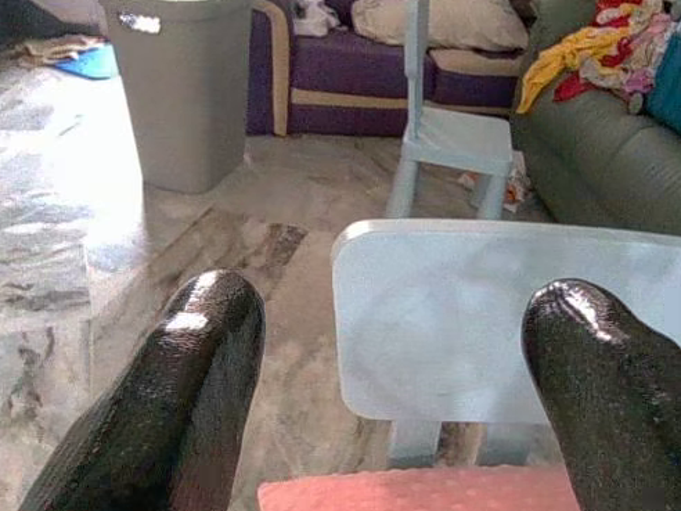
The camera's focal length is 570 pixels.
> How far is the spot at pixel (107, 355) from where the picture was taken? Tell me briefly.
Somewhere near 118.7 cm.
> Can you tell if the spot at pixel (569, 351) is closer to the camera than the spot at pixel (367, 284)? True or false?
True
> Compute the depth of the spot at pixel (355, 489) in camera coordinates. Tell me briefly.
About 49.3 cm from the camera.
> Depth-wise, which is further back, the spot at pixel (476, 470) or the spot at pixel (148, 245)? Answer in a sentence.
The spot at pixel (148, 245) is farther.
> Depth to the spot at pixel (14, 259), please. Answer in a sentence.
I'd say 141.9 cm.
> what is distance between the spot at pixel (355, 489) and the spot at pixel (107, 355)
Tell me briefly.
Looks like 85.5 cm.
